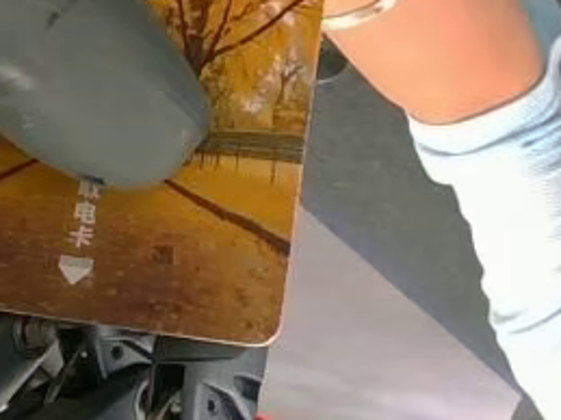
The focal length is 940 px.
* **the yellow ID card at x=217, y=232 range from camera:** 4.9 inches
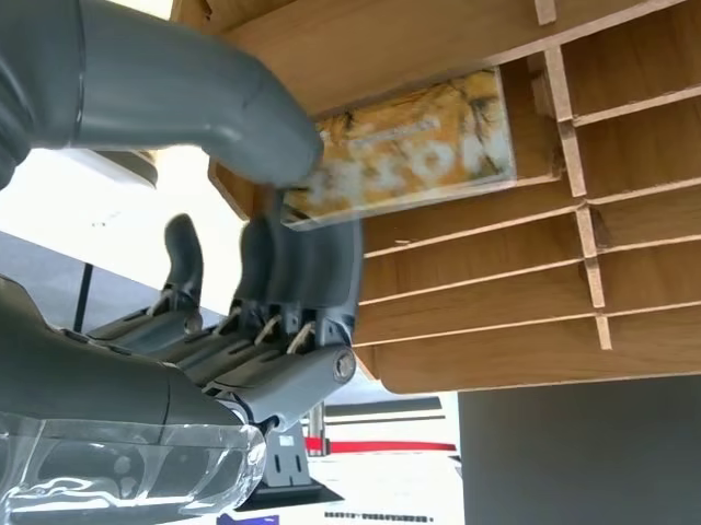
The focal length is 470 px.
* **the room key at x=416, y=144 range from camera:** 4.7 inches
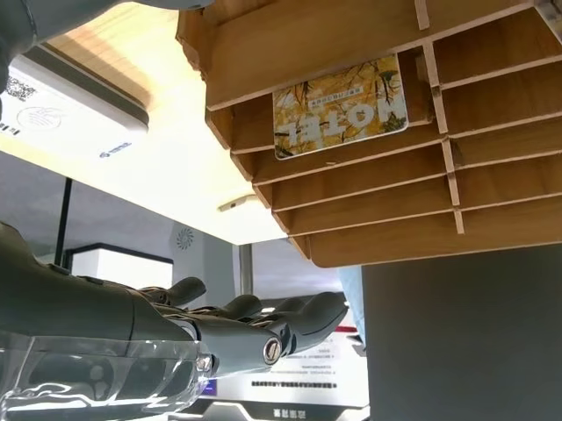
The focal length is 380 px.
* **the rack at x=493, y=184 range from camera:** 8.4 inches
